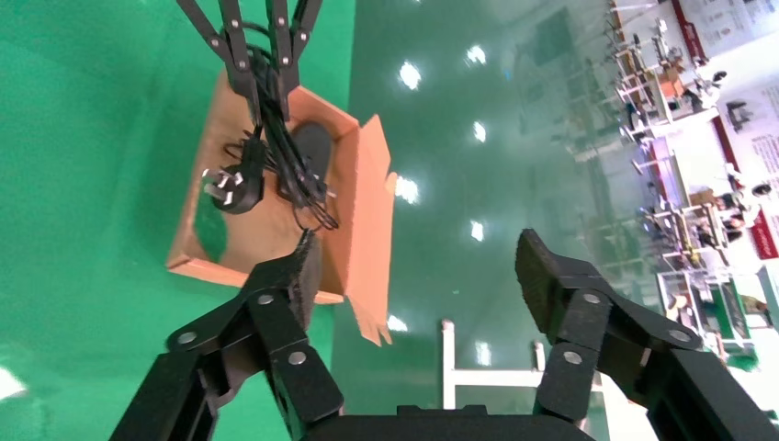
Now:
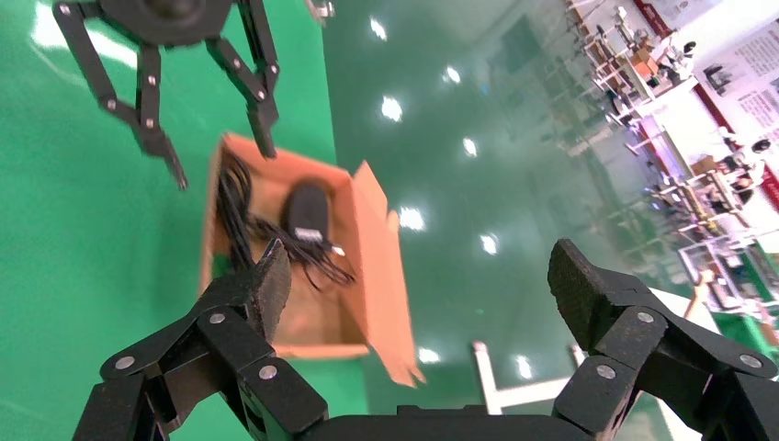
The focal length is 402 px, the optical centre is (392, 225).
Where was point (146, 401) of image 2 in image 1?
on the gripper
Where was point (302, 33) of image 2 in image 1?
out of view
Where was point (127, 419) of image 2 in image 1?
on the gripper
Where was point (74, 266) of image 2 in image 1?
out of view
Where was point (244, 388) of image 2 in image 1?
on the gripper
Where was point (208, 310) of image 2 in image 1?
on the gripper
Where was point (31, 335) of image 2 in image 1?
out of view
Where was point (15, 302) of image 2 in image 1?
out of view
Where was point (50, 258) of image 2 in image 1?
out of view
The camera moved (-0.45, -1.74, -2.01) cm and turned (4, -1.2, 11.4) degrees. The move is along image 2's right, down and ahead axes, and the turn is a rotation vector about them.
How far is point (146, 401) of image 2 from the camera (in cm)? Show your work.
Same point in image 1: it moves with the camera, so can't triangulate
Depth by eye ≈ 8.1 cm
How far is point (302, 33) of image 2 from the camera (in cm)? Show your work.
Same point in image 1: out of view, so can't triangulate
Depth by eye ≈ 75.9 cm
